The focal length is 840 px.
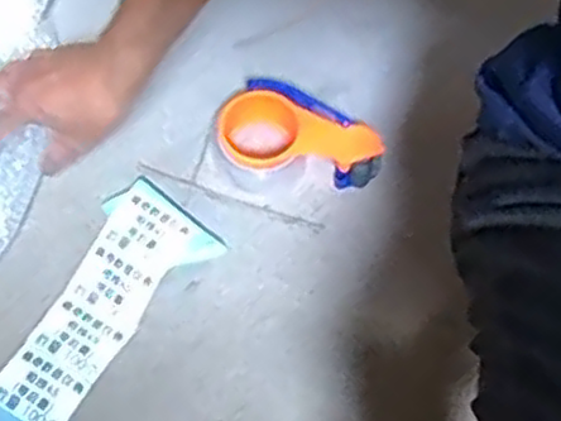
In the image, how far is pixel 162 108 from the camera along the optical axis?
880mm

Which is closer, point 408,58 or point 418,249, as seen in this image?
point 418,249

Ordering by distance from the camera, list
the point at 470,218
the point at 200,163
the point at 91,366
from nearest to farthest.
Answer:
the point at 470,218
the point at 91,366
the point at 200,163

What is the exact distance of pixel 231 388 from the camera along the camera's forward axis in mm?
772

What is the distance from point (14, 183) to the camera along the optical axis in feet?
2.626

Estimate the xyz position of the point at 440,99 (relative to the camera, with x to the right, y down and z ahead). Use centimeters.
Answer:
(16.8, -11.7, 90.5)

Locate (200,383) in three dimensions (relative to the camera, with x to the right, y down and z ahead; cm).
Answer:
(-7.4, 16.1, 77.3)

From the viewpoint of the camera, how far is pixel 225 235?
0.835m

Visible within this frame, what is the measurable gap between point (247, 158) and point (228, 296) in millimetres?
134

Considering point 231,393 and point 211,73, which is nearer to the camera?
point 231,393

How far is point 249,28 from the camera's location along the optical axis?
932 millimetres

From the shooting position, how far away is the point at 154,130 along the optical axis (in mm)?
872

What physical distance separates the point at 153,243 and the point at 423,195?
0.884ft

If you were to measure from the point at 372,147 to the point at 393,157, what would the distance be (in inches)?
2.30

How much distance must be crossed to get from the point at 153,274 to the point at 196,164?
5.46 inches

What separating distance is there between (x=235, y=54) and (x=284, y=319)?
300 millimetres

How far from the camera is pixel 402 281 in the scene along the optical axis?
2.644 feet

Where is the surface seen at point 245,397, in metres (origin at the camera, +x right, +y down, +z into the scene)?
(-0.032, 0.172, 0.768)

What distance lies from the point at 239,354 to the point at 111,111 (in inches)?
10.76

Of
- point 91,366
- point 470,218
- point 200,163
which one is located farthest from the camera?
point 200,163

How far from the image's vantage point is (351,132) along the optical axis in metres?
0.820

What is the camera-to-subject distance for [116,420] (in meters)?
0.753

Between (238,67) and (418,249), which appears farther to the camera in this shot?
(238,67)
